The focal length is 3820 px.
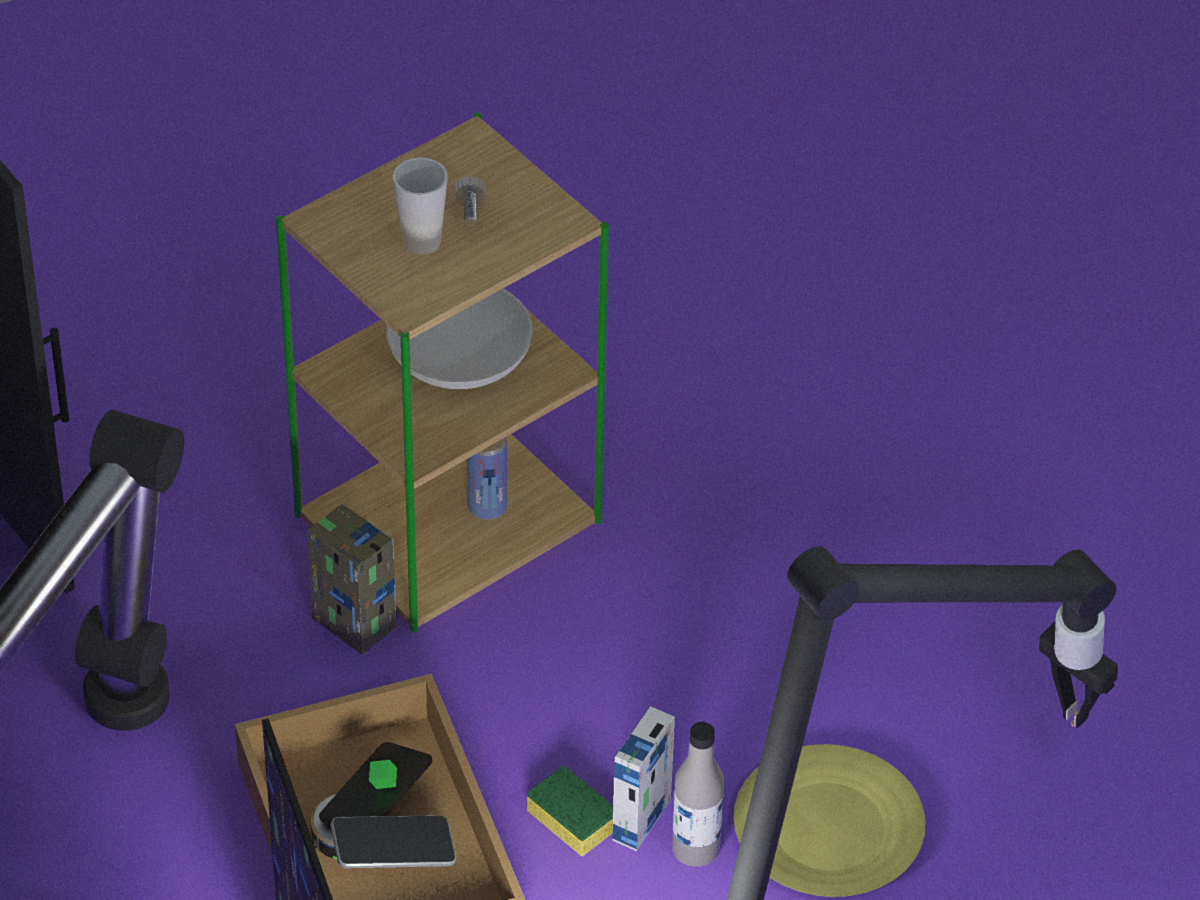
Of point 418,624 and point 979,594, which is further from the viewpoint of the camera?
point 418,624

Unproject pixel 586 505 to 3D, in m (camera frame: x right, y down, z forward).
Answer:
(-0.018, 0.075, 5.164)

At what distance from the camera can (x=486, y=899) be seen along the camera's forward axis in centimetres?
472.5

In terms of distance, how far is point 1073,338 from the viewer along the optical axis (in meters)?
5.414

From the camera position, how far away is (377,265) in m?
4.706

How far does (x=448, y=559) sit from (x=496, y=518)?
0.319ft

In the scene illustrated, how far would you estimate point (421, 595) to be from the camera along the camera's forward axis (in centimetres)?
505.0

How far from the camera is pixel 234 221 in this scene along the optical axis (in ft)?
18.215

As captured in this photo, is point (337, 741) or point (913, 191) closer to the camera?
point (337, 741)

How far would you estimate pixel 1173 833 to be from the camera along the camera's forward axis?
189.59 inches

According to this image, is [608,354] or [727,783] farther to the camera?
[608,354]

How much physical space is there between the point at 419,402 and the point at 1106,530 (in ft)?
3.162

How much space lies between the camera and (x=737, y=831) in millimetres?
4784

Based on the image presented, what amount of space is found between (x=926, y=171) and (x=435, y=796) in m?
1.364

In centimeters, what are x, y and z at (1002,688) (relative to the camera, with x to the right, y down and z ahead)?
(52.3, 31.0, 497.3)

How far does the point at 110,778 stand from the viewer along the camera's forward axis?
4850 millimetres

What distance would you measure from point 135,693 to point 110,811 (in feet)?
0.533

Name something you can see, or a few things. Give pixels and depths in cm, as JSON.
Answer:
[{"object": "box", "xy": [352, 578], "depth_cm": 489.5}, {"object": "phone", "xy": [365, 793], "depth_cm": 477.4}]
